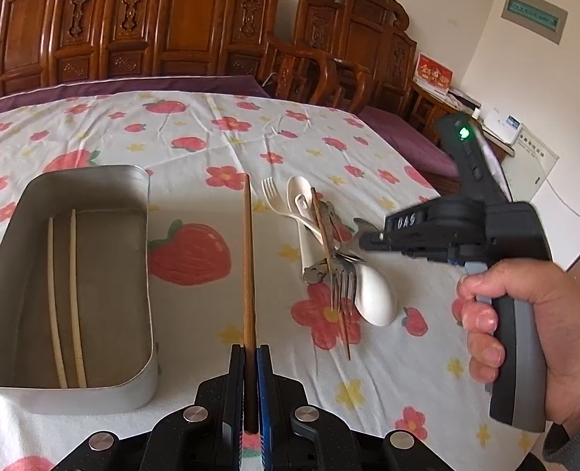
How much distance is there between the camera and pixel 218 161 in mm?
397

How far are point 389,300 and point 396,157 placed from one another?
44.9cm

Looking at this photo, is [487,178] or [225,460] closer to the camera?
[225,460]

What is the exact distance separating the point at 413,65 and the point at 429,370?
5.610 ft

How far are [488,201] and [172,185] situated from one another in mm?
311

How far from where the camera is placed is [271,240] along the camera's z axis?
31.0 cm

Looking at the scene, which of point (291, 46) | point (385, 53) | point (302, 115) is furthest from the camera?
point (385, 53)

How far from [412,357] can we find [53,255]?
347mm

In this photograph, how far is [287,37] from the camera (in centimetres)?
118.0

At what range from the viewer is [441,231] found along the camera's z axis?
0.586ft

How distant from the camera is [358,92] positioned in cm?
83.2

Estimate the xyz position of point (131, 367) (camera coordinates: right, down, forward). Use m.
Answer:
(-0.108, 0.089, 0.174)

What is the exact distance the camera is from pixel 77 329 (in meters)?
0.177

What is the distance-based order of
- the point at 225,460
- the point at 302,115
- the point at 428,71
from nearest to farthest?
the point at 225,460
the point at 302,115
the point at 428,71

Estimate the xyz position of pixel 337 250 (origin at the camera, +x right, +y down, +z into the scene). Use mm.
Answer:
(50, 15, 317)

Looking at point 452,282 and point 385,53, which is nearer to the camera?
point 452,282

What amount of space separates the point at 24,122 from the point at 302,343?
1.963 feet

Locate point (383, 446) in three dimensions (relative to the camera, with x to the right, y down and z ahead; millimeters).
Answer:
(27, 54, 64)

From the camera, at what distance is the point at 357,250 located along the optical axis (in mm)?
340

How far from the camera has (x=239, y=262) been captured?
27.6cm

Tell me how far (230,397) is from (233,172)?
336 mm

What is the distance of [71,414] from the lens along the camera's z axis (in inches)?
5.15

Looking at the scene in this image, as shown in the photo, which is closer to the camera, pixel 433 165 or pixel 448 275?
pixel 448 275
